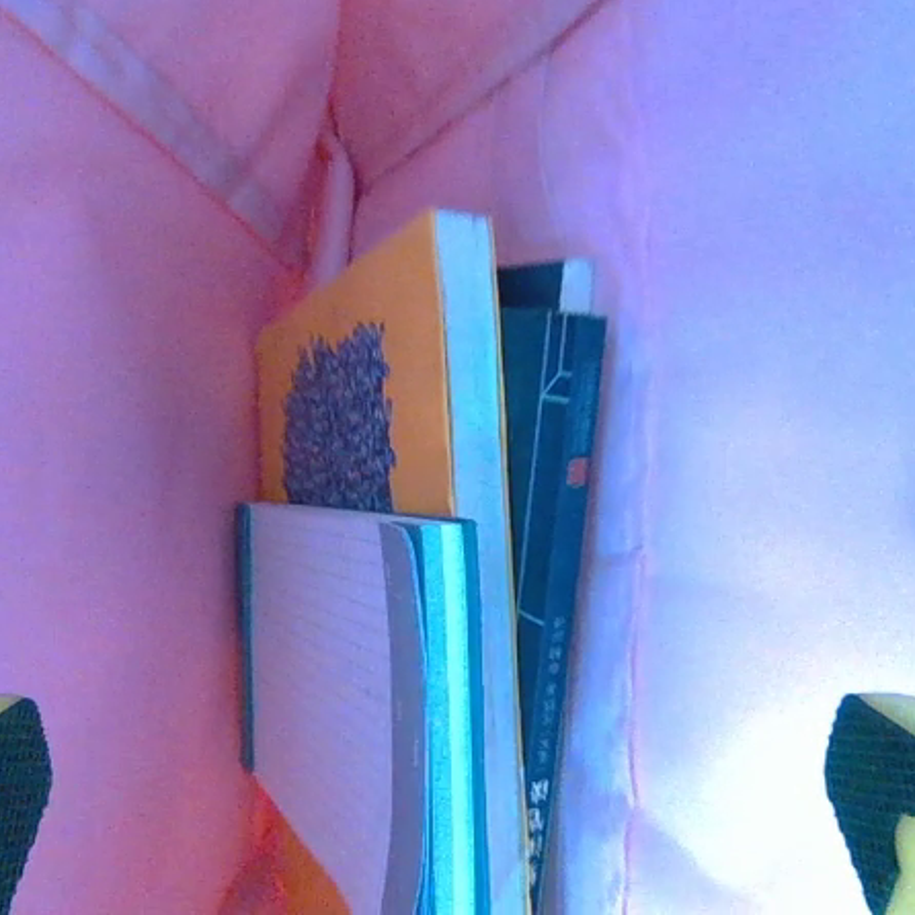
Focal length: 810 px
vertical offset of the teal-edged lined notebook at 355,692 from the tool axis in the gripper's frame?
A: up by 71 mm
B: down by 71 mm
B
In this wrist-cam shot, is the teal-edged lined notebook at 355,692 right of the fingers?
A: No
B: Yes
A
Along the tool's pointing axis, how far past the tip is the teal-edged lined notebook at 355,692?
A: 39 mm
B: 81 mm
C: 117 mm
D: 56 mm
B
